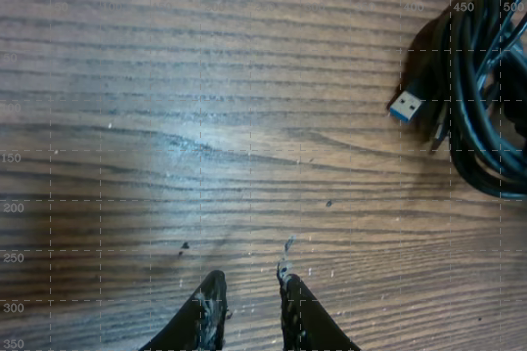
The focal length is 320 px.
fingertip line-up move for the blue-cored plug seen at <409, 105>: Right by 0.080m, then up by 0.033m.
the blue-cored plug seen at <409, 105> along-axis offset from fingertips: 0.094m.
